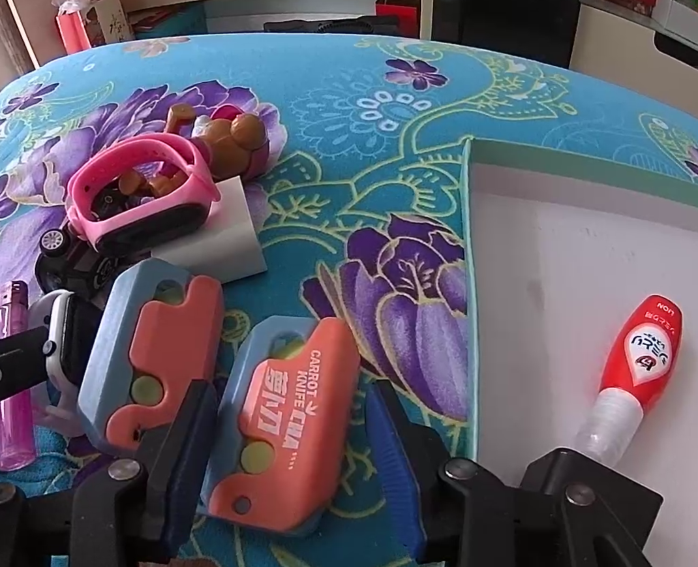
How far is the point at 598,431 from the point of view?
0.111m

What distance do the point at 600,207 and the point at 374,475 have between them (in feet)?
0.572

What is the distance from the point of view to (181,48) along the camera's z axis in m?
0.325

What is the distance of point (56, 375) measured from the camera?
106 mm

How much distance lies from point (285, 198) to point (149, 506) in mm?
157

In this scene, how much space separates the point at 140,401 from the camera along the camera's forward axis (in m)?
0.109

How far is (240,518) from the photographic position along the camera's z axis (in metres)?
0.097

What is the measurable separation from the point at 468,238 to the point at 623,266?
0.096 meters

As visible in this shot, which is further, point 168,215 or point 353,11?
point 353,11

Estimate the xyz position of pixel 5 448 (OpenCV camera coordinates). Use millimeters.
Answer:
(-109, 55, 93)

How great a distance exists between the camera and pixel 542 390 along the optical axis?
136 mm

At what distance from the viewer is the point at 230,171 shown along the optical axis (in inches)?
7.47

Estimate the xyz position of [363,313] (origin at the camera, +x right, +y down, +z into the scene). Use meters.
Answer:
(0.006, 0.012, 0.160)

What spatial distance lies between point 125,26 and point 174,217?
139.5 cm

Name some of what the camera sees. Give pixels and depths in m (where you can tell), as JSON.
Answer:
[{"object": "pink watch band", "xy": [139, 194]}, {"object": "white tray", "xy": [548, 334], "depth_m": 0.150}, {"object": "white block", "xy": [221, 235], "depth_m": 0.151}, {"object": "brown toy dog", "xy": [234, 140], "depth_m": 0.182}]

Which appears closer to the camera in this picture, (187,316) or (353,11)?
(187,316)

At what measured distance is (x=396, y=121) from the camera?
0.229 metres

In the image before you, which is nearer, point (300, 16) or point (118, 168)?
point (118, 168)
